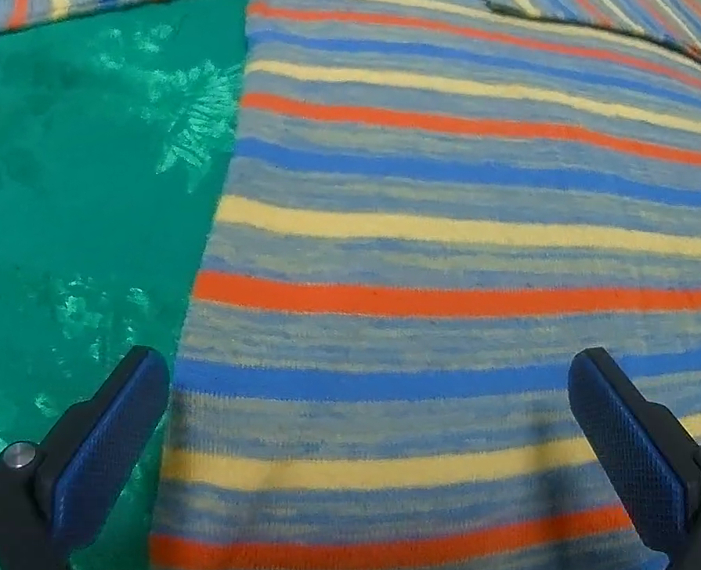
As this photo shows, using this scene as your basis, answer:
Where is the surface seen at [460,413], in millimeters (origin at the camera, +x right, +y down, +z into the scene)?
(32, 39, 138)

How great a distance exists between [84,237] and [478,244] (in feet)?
0.452

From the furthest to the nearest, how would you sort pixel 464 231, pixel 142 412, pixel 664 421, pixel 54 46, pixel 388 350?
pixel 54 46, pixel 464 231, pixel 388 350, pixel 142 412, pixel 664 421

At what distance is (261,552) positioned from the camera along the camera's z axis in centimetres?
11.8

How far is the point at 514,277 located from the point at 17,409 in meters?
0.169

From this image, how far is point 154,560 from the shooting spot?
0.367 feet

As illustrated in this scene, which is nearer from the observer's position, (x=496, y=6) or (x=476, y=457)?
(x=476, y=457)

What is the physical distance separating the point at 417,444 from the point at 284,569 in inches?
2.06

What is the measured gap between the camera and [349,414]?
135 millimetres

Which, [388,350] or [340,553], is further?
[388,350]

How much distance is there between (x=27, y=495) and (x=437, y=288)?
127mm

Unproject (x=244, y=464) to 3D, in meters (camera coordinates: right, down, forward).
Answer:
(-0.029, 0.051, 0.127)

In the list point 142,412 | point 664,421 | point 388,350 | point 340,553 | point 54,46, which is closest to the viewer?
point 664,421

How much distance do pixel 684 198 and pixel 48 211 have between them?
10.70 inches

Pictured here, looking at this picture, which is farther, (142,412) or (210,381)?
(210,381)

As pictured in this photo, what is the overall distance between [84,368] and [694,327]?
21.6cm

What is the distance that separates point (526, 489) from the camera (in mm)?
130

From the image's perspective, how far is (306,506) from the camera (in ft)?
0.407

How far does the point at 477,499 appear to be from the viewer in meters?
0.128

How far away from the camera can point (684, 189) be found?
0.616 ft

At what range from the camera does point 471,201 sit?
0.170m

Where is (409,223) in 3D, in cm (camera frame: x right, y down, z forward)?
(2.0, -2.1, 16.3)

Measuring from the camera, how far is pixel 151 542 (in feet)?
0.373
